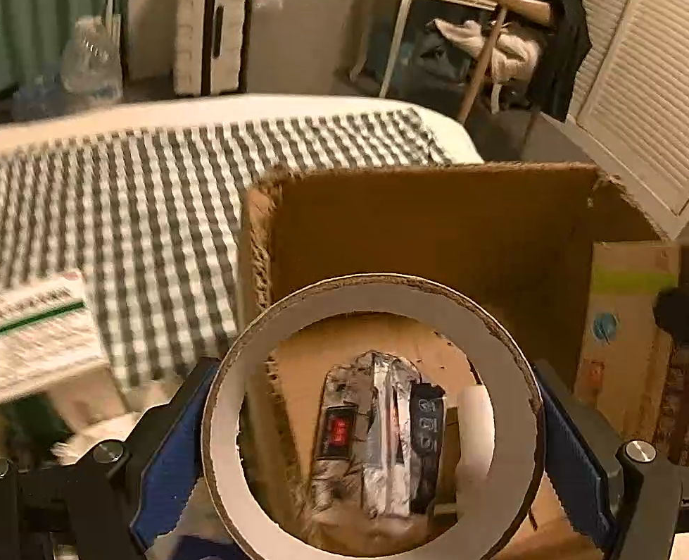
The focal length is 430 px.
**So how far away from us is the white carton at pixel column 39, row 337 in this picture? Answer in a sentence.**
I'd say 0.20 metres.

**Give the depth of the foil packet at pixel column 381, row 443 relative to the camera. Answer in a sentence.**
It's about 0.24 metres away.

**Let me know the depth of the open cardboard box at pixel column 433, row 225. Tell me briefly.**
Depth: 0.28 metres.

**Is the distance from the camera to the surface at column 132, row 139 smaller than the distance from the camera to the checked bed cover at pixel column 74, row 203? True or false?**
false

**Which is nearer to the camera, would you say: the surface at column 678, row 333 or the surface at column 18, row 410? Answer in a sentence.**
The surface at column 678, row 333 is nearer.

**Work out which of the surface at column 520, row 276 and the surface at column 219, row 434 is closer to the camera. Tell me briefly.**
The surface at column 219, row 434.

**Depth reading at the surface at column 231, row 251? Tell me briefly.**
Around 0.37 metres.

